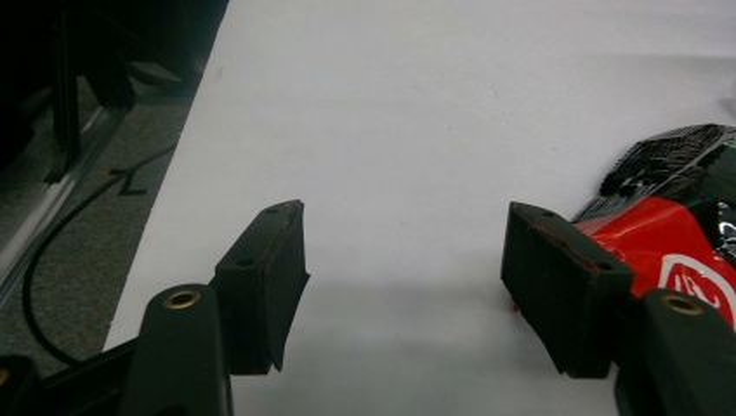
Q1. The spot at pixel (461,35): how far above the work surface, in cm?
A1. 0.0

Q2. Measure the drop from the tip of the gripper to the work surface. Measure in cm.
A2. 2.6

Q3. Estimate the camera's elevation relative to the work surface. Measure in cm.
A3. 11.6

